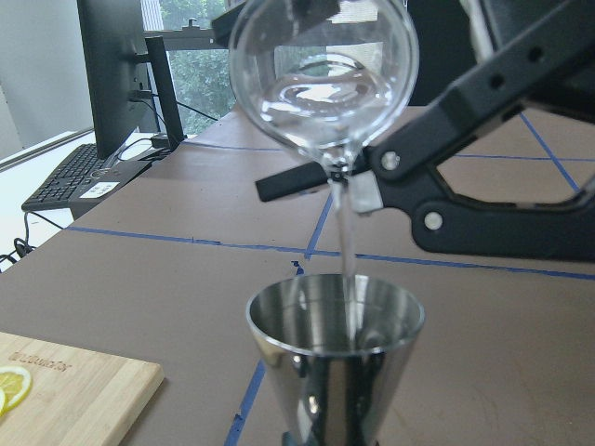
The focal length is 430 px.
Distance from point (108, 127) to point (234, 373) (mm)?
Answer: 661
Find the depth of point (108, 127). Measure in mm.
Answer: 877
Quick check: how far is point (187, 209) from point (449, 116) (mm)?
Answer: 630
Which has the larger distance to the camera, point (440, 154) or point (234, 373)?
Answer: point (234, 373)
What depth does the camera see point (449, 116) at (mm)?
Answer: 144
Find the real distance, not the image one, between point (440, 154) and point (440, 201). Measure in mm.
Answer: 17
